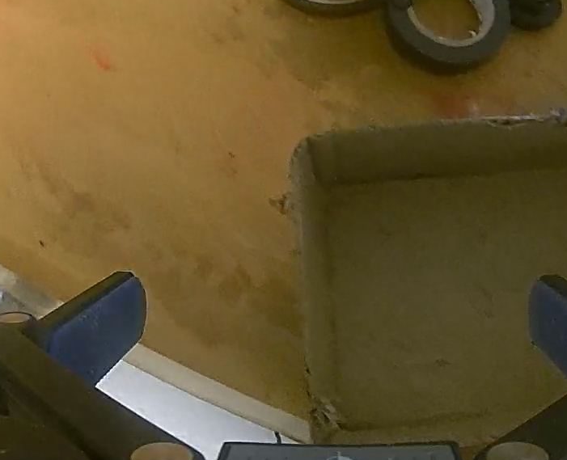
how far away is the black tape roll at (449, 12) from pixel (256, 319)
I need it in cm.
The distance is about 21.2 cm.
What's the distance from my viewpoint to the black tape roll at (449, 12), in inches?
About 13.3 in.
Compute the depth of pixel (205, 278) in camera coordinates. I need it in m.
0.320 m, roughly.
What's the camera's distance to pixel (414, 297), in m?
The depth is 0.299 m.
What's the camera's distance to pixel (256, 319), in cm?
31.2 cm or so.
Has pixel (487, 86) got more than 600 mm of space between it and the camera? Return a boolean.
False
